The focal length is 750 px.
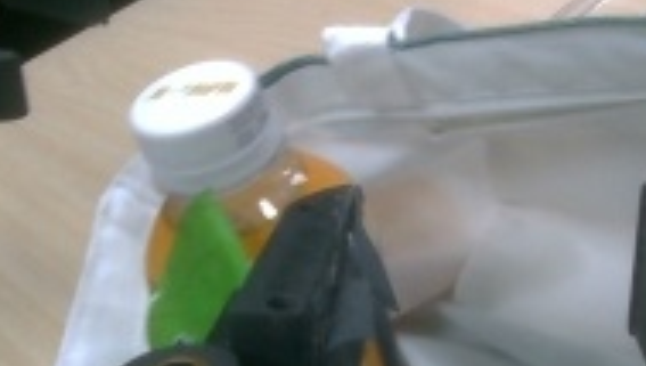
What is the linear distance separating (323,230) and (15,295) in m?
0.36

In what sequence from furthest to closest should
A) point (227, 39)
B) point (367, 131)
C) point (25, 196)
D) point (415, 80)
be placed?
point (227, 39) → point (25, 196) → point (367, 131) → point (415, 80)

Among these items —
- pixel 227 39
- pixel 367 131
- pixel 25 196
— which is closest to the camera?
pixel 367 131

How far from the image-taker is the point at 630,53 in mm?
187

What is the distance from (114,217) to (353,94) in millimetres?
98

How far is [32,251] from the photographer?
432 mm

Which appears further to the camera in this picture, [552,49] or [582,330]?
[582,330]

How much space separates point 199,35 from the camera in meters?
0.59

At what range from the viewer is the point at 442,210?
31.9cm

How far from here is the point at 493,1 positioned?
1.705 feet

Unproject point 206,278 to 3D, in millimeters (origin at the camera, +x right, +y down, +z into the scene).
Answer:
(-22, 19, 148)

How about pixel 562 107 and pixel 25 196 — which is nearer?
pixel 562 107

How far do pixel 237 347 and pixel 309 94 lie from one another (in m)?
0.20

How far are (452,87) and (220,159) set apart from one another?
95mm

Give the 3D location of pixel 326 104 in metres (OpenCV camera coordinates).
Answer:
(0.002, -0.028, 0.272)

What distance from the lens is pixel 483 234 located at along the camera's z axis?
316mm

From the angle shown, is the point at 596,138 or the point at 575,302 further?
the point at 575,302

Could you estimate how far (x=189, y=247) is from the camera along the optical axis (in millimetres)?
160

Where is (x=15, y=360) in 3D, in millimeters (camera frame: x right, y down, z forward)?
(-142, 84, 371)

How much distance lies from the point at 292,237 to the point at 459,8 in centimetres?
46.4

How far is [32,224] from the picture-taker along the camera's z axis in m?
0.45

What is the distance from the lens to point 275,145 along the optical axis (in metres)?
0.17

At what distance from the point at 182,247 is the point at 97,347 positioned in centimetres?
9.6
